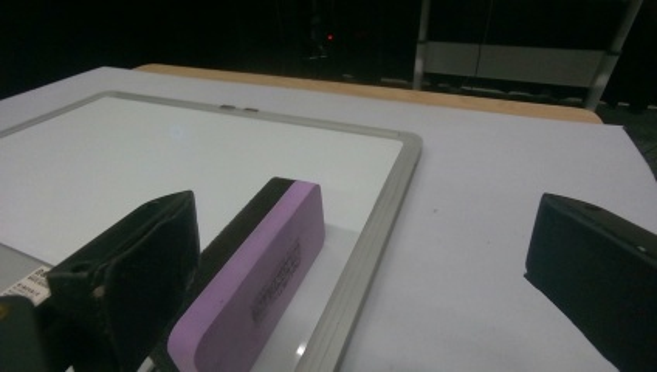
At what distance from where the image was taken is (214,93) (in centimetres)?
48.1

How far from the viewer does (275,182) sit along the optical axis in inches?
7.74

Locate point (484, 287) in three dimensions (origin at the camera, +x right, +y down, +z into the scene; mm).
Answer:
(93, 61, 200)

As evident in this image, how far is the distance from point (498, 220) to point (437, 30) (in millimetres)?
1616

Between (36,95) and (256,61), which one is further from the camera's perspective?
(256,61)

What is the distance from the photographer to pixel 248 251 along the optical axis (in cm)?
15.3

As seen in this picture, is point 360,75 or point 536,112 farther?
point 360,75

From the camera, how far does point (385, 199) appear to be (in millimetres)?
258

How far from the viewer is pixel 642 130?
1.634m

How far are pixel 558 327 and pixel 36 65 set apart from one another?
93.7cm

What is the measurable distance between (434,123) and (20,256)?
14.74 inches

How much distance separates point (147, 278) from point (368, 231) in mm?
178

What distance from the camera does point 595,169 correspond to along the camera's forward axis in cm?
29.0

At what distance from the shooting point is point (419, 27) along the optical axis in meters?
1.632

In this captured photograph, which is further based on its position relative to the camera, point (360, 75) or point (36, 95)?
point (360, 75)

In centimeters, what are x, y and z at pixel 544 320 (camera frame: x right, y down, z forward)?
(11.7, 7.3, 18.1)

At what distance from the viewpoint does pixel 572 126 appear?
1.168ft
